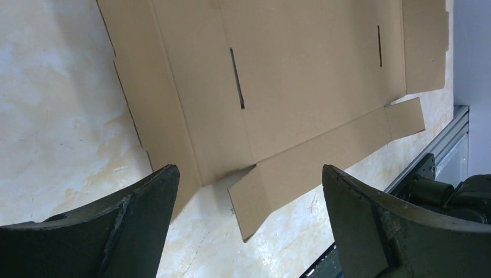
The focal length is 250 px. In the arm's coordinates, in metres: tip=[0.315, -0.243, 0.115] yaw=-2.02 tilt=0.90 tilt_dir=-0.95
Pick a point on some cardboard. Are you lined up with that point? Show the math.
Cardboard: at (261, 80)
Where the gripper would land, going straight down: (192, 148)
Offset right in the picture ≈ 0.075 m
Offset up in the picture ≈ 0.068 m
Picture right, in the arm's axes = (cos(yaw), sin(yaw)) = (cos(-2.02), sin(-2.02)) = (-0.434, -0.901)
Picture up, in the arm's axes = (-sin(yaw), cos(yaw)) = (0.901, -0.434)
Move = offset right · picture right + offset up · picture up = 0.075 · (-0.434, -0.901) + 0.068 · (0.901, -0.434) = (0.029, -0.097) m
New position = tip + move = (0.315, -0.243) + (0.029, -0.097) = (0.344, -0.340) m
Distance to move = √(0.029² + (-0.097)²) = 0.101 m
Lined up (within 0.02 m)? 0.101 ≥ 0.02, so no
